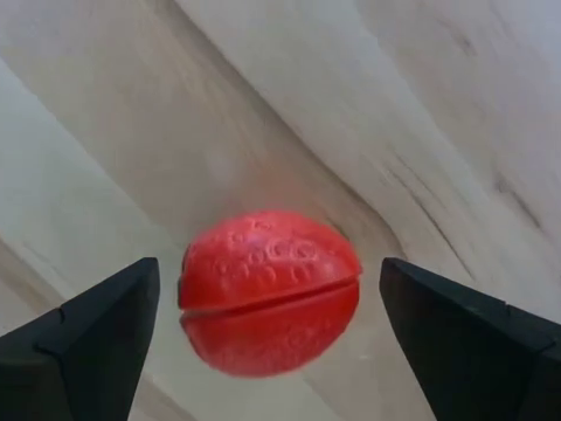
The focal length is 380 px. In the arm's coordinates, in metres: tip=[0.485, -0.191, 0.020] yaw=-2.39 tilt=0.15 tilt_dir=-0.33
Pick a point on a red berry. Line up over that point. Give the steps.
Red berry: pixel (270, 290)
Where the gripper would land: (281, 274)
Error right in the picture: about -0.002 m
Error up in the picture: about 0.003 m
Picture right, in the arm's axes = (cos(yaw), sin(yaw)) = (cos(-2.39), sin(-2.39)) = (-0.731, -0.683)
Picture up, in the arm's axes = (-sin(yaw), cos(yaw)) = (0.683, -0.731)
Move = error right * picture right + error up * picture up = -0.002 * (-0.731, -0.683) + 0.003 * (0.683, -0.731) = (0.004, -0.001) m
New position = tip + move = (0.485, -0.191) + (0.004, -0.001) = (0.489, -0.192) m
Distance to move = sqrt(0.004^2 + (-0.001)^2) = 0.004 m
Lined up already (within 0.02 m)? 0.004 < 0.02, so yes
